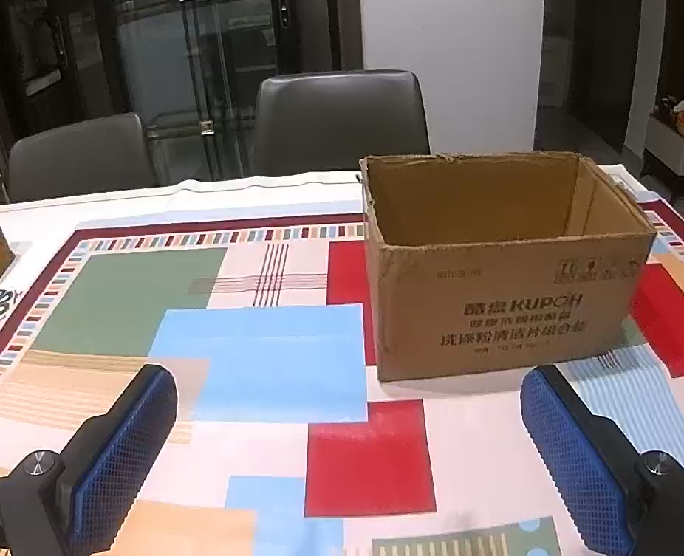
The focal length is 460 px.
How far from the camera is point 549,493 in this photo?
0.956ft

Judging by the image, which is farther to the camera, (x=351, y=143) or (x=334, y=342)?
(x=351, y=143)

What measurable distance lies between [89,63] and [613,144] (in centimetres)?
303.3

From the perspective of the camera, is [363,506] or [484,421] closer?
[363,506]

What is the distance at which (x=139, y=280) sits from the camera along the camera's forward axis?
54.2cm

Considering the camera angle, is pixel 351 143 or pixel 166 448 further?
pixel 351 143

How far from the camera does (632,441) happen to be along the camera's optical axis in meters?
0.311

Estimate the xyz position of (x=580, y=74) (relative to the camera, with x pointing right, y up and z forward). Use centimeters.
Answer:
(182.8, 152.3, 286.1)

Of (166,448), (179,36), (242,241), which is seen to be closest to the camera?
(166,448)

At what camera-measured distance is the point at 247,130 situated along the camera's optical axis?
1572 mm

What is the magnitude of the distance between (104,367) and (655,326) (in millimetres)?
587

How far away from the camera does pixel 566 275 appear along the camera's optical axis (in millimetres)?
316

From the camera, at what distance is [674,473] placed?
0.206 ft

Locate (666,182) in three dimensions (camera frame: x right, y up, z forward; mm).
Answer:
(1817, 501, 2026)

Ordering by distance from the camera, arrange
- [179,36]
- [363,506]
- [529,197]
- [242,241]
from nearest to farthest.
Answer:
[363,506] → [529,197] → [242,241] → [179,36]

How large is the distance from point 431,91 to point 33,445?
138.2 cm

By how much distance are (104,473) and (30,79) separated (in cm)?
224.3

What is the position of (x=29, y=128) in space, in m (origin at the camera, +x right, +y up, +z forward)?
(-1.419, 0.641, 1.613)

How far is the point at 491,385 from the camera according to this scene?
38.1 centimetres

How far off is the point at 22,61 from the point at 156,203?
1.583 meters

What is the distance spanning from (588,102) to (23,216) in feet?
11.330

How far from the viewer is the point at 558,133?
277.4cm

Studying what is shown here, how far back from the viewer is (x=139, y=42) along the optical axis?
1.343m
